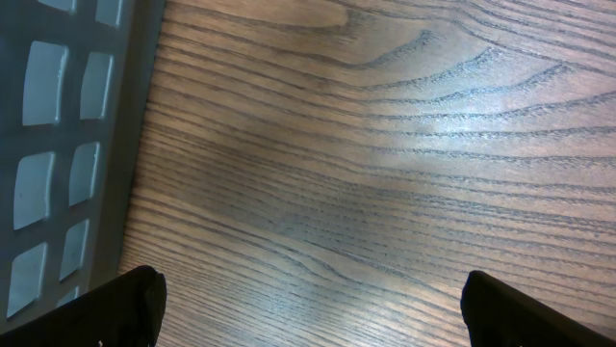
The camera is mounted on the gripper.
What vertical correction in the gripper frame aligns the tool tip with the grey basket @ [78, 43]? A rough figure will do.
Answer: Move the gripper 7 cm up.
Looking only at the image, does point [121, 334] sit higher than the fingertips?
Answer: No.
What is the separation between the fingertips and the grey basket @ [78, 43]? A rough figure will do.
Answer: I estimate 11 cm.
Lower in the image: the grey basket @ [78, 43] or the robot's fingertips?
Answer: The robot's fingertips are lower in the image.
